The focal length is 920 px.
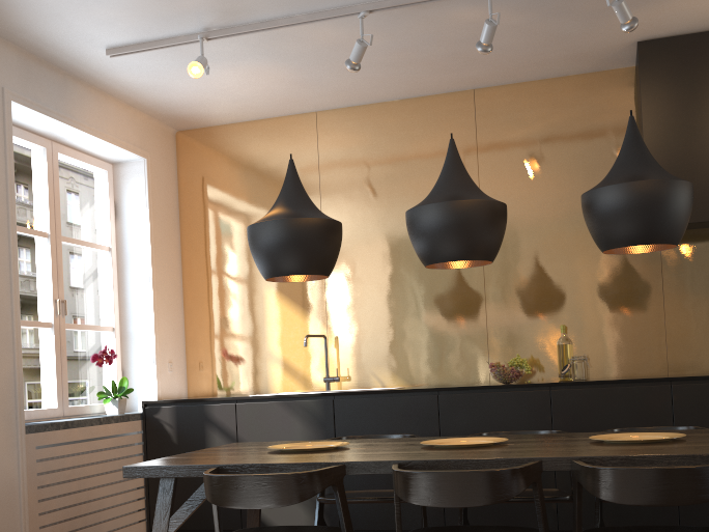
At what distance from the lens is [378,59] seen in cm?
541

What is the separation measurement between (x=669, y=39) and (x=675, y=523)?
2.66m

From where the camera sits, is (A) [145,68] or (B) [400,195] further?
(B) [400,195]

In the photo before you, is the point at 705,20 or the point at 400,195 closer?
the point at 705,20

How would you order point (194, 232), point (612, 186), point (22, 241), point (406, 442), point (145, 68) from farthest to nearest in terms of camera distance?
point (22, 241)
point (194, 232)
point (145, 68)
point (406, 442)
point (612, 186)

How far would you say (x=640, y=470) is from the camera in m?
2.69

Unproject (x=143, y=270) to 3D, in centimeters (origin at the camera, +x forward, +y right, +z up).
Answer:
(607, -140, -3)

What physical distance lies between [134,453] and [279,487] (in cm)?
288

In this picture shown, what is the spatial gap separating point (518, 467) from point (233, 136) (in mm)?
4191

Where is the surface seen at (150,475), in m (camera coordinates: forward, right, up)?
(3.42, -0.78, -0.80)

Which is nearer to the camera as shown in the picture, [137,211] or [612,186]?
[612,186]

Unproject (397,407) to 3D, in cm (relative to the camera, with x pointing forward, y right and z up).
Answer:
(529, 25, -82)

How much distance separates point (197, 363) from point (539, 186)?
2619 mm

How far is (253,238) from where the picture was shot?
3.86m

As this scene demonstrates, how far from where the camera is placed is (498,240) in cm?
368

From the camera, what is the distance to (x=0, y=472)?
172 inches

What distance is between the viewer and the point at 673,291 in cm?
561

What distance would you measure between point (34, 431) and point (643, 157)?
3.23 m

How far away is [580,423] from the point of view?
5000 mm

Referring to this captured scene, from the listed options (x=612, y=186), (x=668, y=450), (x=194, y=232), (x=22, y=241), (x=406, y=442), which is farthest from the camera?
(x=22, y=241)

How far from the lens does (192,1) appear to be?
446 centimetres

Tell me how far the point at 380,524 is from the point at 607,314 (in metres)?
1.90

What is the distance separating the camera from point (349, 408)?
17.6 ft
